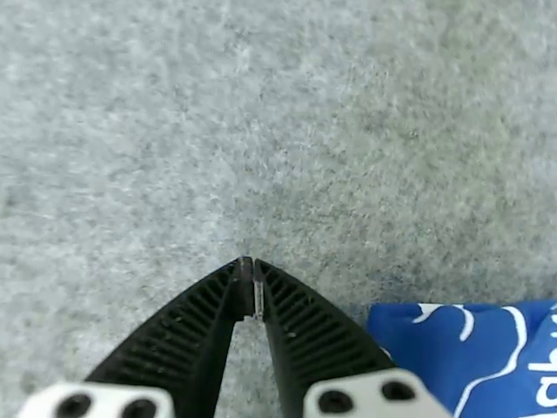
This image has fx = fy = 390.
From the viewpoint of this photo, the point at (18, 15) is 12.2 centimeters away.
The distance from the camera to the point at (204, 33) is 12.7 centimeters.
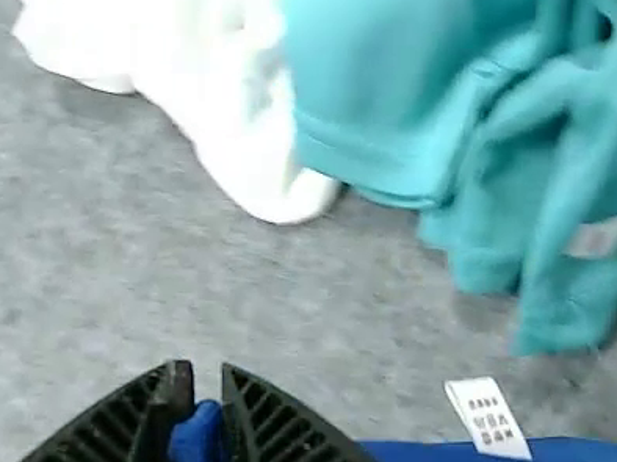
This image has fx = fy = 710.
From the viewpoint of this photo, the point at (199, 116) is 28.4 centimeters away.
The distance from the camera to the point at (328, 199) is 27.5 centimeters.
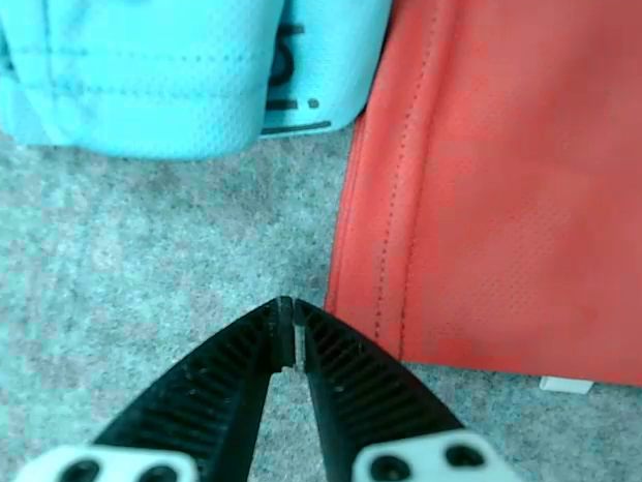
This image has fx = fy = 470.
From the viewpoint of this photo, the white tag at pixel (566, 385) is 14.0 centimeters away.
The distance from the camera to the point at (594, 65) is 11.9 centimeters.
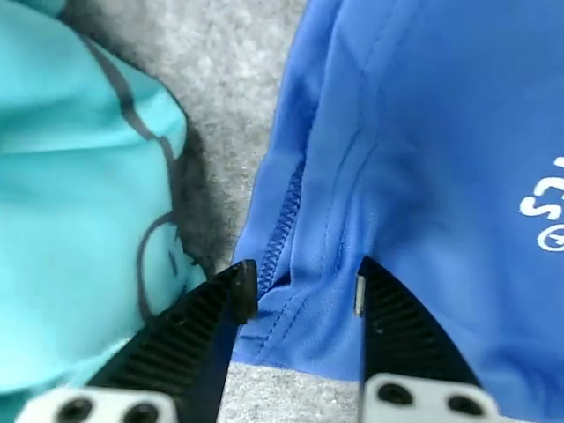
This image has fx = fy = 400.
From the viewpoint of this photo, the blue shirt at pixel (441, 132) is 11.4 centimeters away.
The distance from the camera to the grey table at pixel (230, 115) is 11.4 centimeters.
